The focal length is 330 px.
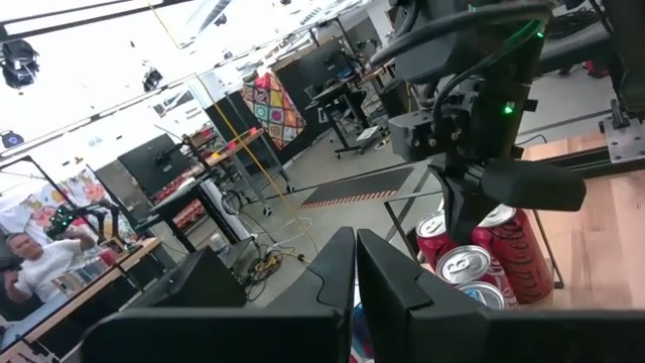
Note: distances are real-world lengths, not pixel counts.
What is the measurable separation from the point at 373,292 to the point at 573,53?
3.356ft

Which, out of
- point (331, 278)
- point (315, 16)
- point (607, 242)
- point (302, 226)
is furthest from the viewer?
point (315, 16)

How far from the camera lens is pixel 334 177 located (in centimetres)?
421.8

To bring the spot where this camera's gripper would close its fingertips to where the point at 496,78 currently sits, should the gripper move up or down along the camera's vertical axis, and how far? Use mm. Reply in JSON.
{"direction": "up", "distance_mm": 103}

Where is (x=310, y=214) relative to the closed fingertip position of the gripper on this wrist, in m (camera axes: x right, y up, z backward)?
(-0.169, -0.307, -3.484)

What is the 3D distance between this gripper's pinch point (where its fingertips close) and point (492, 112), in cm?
21.5

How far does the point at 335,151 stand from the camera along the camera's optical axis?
5.092 metres

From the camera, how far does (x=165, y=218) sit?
3.075 meters

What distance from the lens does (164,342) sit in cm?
3.5

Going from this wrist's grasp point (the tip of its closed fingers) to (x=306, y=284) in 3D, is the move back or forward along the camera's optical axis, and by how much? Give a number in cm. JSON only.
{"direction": "back", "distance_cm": 4.3}

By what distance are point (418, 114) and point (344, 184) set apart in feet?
11.749

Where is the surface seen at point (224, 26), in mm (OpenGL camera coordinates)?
(-1526, 2380, -4895)

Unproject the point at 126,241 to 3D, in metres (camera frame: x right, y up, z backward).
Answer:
(-1.622, -0.465, -2.641)

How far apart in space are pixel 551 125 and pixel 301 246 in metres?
2.321

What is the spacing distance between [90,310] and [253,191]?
245.1 cm

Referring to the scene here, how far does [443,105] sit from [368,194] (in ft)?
9.810

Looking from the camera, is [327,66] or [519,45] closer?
[519,45]

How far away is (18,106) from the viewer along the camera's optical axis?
3389 millimetres

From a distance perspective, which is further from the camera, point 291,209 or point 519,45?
point 291,209

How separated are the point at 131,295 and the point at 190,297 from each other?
791mm

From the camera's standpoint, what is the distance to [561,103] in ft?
9.100

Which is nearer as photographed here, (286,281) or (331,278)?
(331,278)

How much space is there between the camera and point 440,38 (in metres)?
0.210

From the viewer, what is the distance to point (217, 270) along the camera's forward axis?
2.548 metres

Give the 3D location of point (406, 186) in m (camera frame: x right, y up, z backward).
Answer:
(0.735, -0.014, -2.956)

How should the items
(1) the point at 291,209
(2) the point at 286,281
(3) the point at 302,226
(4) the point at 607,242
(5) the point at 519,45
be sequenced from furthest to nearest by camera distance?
(1) the point at 291,209
(3) the point at 302,226
(2) the point at 286,281
(4) the point at 607,242
(5) the point at 519,45

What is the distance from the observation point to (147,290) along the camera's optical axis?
2.414 m
